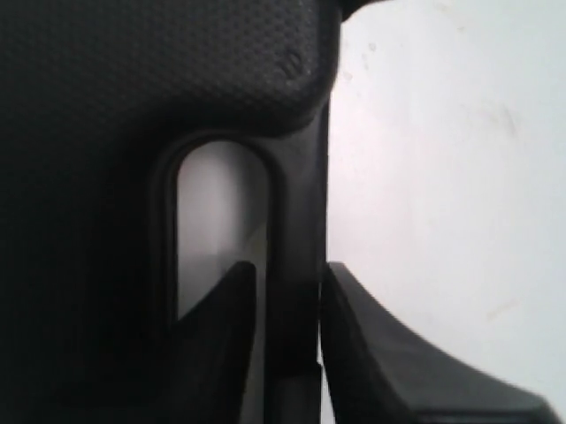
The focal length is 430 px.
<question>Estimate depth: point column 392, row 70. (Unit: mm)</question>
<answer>140 mm, roughly.</answer>
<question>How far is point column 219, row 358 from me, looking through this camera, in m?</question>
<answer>It's 0.072 m away.</answer>
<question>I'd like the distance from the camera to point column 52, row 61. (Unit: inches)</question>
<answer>I'd say 3.1 in.</answer>
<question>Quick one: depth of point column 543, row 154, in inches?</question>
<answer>Point column 543, row 154 sits about 6.0 in away.</answer>
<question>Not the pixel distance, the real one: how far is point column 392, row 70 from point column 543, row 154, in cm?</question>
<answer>Around 6.2 cm.</answer>
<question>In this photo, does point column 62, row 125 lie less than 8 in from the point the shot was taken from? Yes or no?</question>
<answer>yes</answer>
